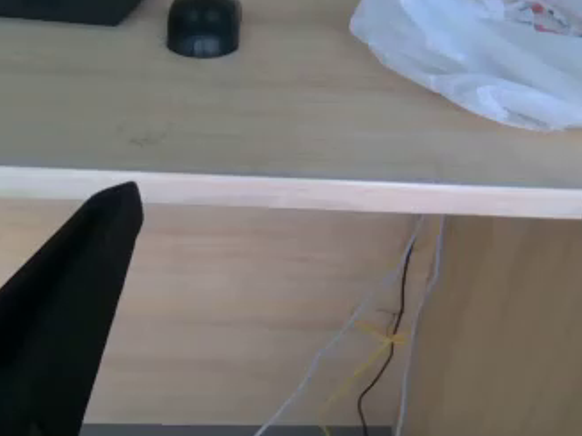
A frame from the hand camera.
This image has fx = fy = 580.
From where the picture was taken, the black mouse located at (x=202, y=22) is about 42 cm away.
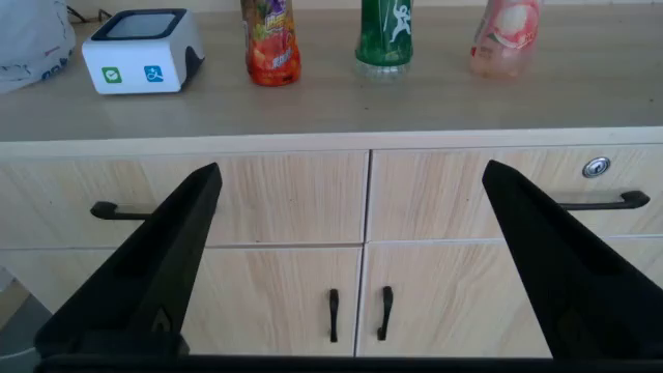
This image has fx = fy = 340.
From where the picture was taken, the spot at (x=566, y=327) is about 8 cm away.
